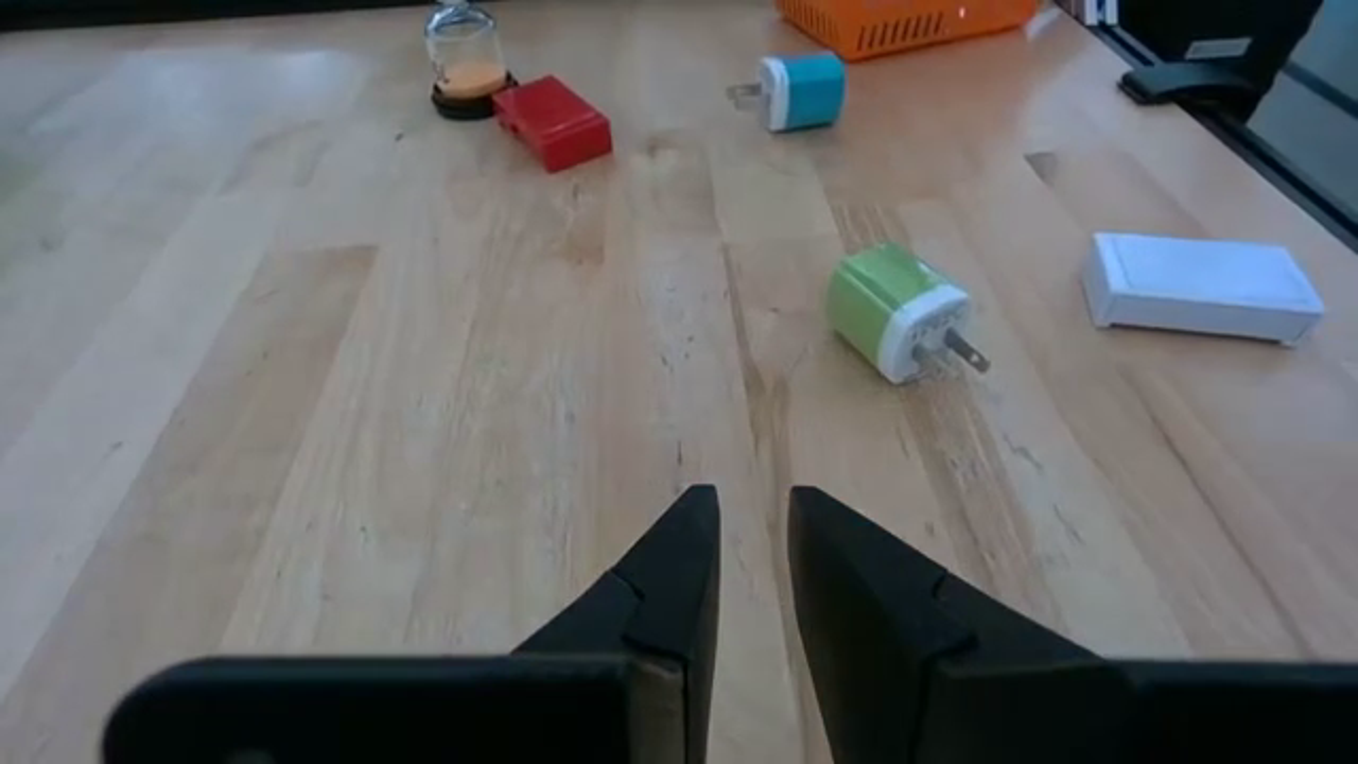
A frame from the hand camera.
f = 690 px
Suppose a calibration error shifted a marker from the red block at 544,113 to the small blue-and-white plug block at 794,94. In which direction is the shift, right or left?
right
To tow the red block at 544,113 farther from the small blue-and-white plug block at 794,94, which way should the robot drag it, left or right?
left
